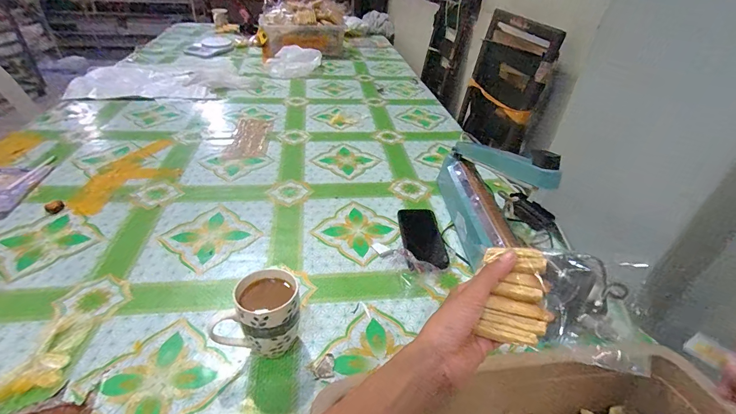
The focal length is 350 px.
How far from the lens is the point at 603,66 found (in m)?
0.634

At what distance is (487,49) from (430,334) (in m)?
1.060

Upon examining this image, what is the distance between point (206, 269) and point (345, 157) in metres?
0.489

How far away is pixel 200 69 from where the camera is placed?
4.830 feet

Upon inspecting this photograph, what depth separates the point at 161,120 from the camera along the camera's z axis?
43.05 inches

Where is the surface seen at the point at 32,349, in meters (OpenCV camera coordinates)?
(-0.457, 0.194, 0.478)

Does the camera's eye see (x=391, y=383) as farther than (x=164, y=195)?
No

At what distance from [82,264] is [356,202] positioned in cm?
52.6

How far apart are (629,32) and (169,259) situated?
2.911ft

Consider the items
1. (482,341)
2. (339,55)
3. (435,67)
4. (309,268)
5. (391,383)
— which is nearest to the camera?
(391,383)

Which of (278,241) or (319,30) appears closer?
(278,241)

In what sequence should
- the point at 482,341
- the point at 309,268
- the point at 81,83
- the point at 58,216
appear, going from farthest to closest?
the point at 81,83 → the point at 58,216 → the point at 309,268 → the point at 482,341

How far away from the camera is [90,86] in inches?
50.03

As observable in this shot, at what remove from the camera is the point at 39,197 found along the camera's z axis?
0.776 meters

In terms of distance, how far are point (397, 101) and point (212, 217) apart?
0.871m

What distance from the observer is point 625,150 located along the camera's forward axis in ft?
2.015

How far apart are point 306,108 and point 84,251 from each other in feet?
2.590

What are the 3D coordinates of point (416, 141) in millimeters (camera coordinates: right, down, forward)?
(152, -204, 1089)

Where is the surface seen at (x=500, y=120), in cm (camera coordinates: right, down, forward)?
(41.7, -27.1, 109.8)

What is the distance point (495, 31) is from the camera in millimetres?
1060

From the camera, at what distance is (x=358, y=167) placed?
940 millimetres

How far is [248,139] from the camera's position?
1047 millimetres

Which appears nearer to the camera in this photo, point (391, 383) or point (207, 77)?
point (391, 383)
